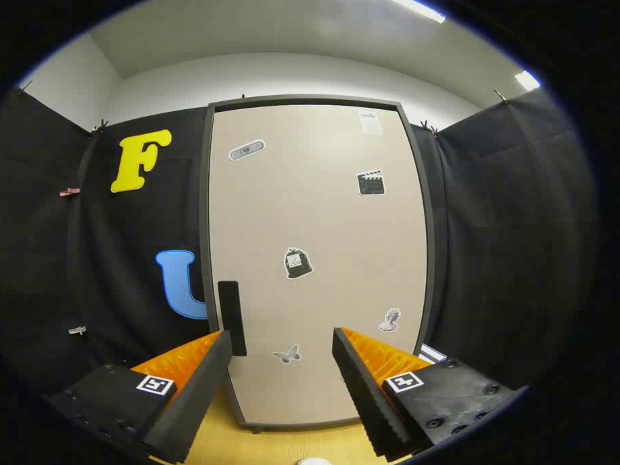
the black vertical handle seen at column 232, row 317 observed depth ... 29 cm
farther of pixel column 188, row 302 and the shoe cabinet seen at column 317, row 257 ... pixel column 188, row 302
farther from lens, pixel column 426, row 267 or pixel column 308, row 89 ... pixel column 308, row 89
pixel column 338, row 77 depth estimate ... 90 cm
